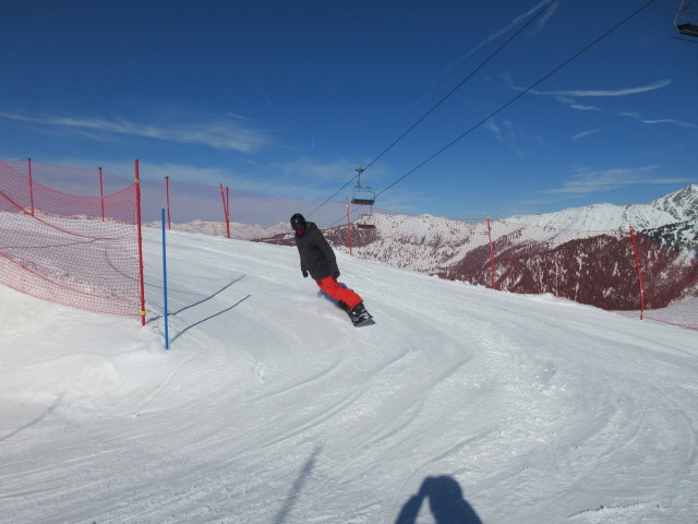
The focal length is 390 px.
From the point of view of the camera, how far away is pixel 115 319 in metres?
5.36

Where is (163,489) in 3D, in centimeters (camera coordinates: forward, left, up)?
(249, 119, -146)

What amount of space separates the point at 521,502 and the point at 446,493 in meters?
0.42

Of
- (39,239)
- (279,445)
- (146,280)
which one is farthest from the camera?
(39,239)

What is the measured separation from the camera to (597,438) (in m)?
2.90

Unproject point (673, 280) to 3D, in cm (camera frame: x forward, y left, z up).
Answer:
(1761, -1471, -82)

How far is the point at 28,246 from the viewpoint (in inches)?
330

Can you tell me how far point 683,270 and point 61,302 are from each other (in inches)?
858

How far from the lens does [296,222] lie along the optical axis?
603cm

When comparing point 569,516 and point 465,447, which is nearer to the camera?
point 569,516

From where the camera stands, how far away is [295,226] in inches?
239

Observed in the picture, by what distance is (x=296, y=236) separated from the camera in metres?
6.30

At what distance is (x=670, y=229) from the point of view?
20516 mm

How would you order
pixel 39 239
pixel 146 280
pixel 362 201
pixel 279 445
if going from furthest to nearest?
1. pixel 362 201
2. pixel 39 239
3. pixel 146 280
4. pixel 279 445

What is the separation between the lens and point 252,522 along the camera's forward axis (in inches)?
84.2

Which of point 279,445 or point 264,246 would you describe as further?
point 264,246

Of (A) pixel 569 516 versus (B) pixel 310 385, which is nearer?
(A) pixel 569 516

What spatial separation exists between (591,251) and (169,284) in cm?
2694

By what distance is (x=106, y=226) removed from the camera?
14.7 m

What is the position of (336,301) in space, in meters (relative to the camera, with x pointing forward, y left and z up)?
(7.30, 0.24, -0.75)

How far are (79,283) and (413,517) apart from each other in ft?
21.2

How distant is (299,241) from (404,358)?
253cm

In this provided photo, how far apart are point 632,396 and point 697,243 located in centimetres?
2061
